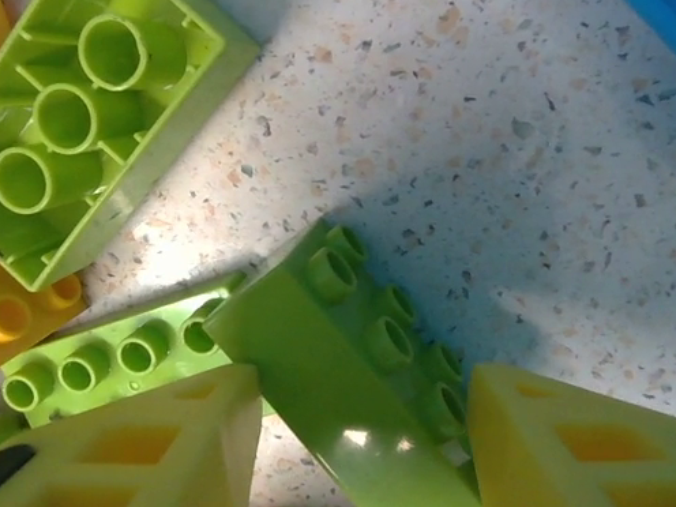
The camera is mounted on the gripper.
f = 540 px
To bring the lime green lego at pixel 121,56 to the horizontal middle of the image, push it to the right.
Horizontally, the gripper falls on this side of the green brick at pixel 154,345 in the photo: right
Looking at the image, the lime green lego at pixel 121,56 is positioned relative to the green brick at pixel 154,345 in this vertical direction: up.
